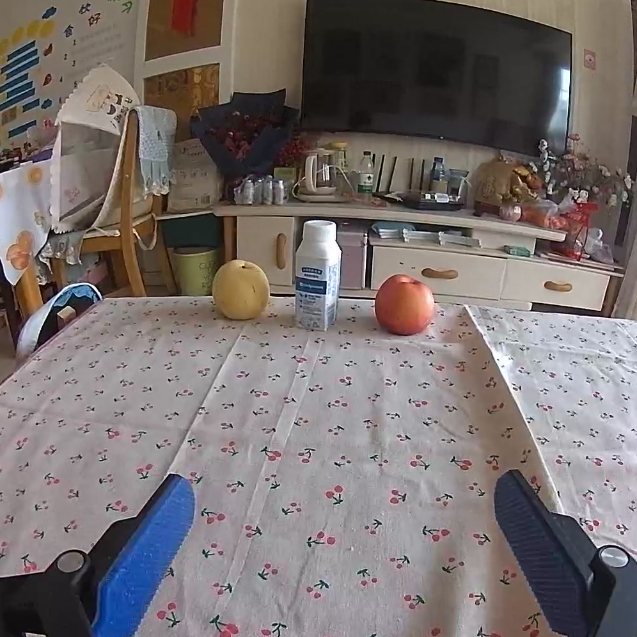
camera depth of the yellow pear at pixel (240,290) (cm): 49
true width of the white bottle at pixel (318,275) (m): 0.06
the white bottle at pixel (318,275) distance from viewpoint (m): 0.47
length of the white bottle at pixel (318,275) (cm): 14
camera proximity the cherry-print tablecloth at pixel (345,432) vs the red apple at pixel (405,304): cherry-print tablecloth
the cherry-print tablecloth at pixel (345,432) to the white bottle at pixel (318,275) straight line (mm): 213
